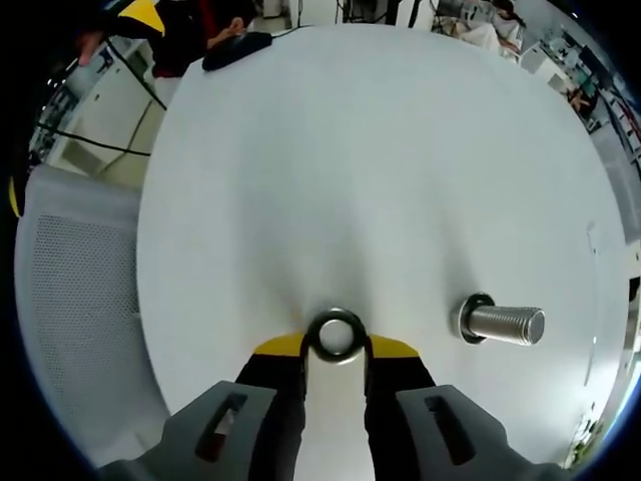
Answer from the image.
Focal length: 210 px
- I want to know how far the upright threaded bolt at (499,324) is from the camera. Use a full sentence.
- Judging by eye, the upright threaded bolt at (499,324) is 3.1 inches from the camera.
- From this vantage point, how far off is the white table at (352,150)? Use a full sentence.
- The photo places the white table at (352,150) at a depth of 5.8 inches.
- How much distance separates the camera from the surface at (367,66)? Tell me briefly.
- The surface at (367,66) sits 6.9 inches from the camera.
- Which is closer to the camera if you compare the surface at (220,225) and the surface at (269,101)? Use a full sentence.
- Of the surface at (220,225) and the surface at (269,101), the shallower in depth is the surface at (220,225).
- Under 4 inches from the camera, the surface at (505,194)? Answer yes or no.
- no
